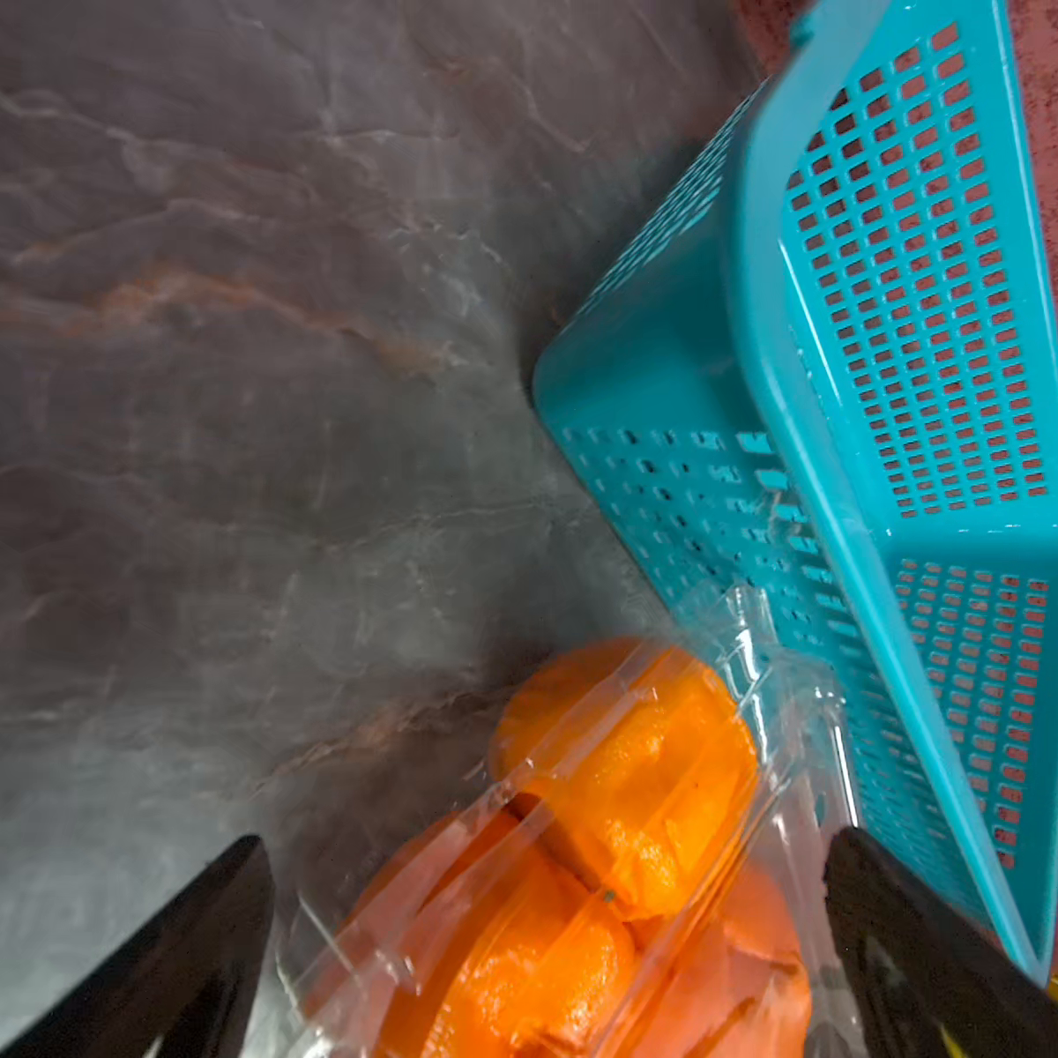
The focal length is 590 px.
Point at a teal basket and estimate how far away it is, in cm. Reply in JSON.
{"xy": [800, 394], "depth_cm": 10.6}
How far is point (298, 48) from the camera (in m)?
0.152
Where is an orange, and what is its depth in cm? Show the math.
Position in the image: (642, 777)
Opposite edges: (552, 851), (715, 674)
Apparent size = √((715 - 552)² + (851 - 674)²) = 241 px
Real size ≈ 6.3 cm
Depth = focal length · real size / apparent size = 590 · 6.3 / 241 = 15.4 cm
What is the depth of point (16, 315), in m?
0.114
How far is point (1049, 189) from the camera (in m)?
0.362
